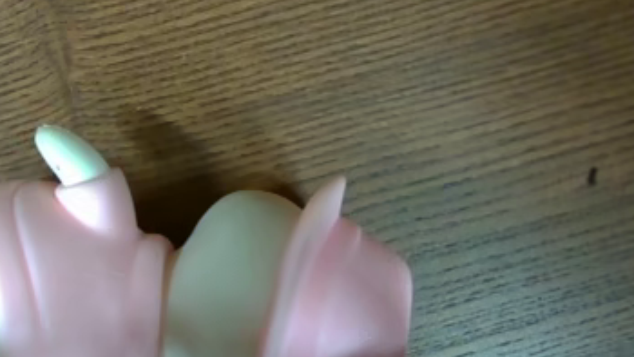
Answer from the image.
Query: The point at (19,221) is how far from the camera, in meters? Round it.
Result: 0.10
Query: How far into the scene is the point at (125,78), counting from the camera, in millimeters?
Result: 141
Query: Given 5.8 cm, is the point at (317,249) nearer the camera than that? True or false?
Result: False
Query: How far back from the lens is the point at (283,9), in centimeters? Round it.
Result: 15
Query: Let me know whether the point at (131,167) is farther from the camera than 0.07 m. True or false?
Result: True
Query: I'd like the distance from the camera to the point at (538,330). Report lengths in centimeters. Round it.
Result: 18
